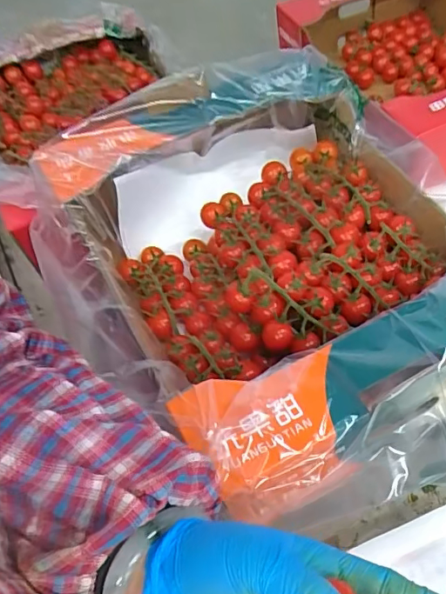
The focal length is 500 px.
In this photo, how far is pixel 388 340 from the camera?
0.338m

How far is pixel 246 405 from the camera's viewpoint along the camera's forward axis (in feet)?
1.062

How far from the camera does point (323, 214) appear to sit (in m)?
0.480

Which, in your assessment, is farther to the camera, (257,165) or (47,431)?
(257,165)

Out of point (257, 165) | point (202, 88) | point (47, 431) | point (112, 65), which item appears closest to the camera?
point (47, 431)

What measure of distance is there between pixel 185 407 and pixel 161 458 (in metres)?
0.095

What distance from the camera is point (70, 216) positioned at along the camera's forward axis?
0.497 meters

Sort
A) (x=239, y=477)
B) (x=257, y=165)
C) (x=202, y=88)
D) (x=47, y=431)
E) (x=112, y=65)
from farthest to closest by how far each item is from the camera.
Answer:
(x=112, y=65)
(x=257, y=165)
(x=202, y=88)
(x=239, y=477)
(x=47, y=431)

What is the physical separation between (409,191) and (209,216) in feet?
0.613

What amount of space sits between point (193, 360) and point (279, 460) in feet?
0.497

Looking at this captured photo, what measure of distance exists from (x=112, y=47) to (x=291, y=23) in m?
0.272

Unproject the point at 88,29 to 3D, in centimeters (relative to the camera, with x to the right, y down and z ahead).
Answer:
(-18.0, -36.8, 89.2)

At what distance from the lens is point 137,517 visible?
0.689 ft

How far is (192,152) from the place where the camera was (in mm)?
576

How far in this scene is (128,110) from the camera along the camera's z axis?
54.2 centimetres

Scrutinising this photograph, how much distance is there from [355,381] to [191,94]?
330 millimetres

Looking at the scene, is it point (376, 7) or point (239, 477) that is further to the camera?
point (376, 7)

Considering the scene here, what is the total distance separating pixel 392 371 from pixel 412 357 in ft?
0.053

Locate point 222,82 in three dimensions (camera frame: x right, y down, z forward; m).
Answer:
(0.009, -0.191, 0.543)

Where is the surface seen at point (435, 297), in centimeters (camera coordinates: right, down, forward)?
(15.4, 0.4, 34.8)

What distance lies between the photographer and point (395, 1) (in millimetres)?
961

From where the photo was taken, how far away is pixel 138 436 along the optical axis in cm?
25.4

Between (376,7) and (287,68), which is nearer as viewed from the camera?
(287,68)
